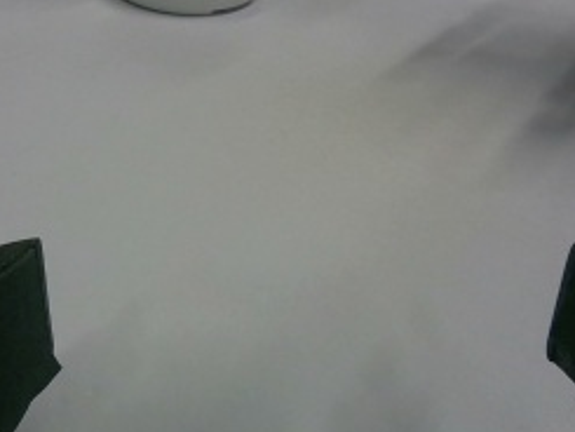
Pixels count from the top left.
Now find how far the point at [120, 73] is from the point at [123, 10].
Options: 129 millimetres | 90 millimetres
90 millimetres

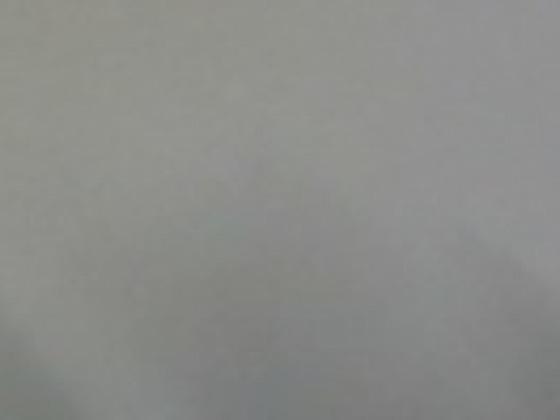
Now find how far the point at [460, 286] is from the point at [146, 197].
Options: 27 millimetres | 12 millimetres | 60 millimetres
60 millimetres

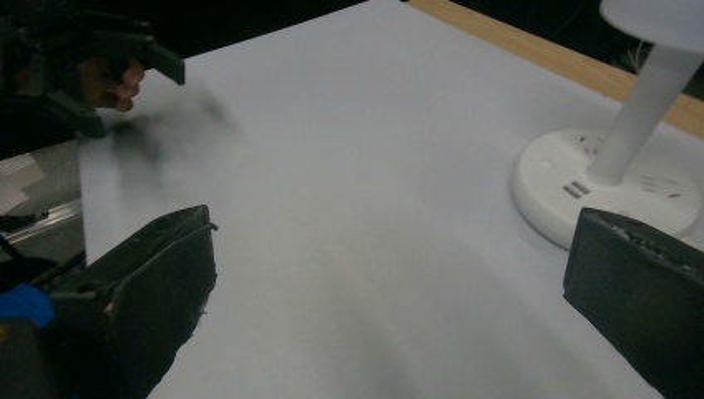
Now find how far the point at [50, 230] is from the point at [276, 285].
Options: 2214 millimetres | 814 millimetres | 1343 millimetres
1343 millimetres

